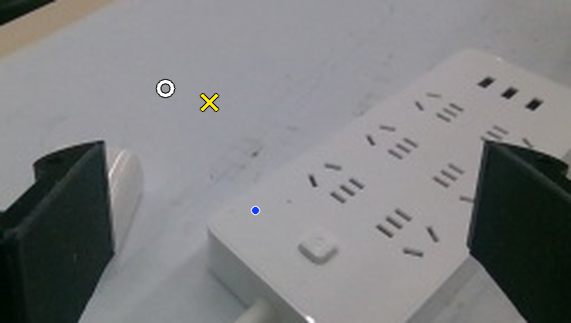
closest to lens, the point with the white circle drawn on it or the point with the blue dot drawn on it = The point with the blue dot drawn on it.
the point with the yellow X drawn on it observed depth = 31.9 centimeters.
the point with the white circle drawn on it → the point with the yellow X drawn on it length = 3.4 centimeters.
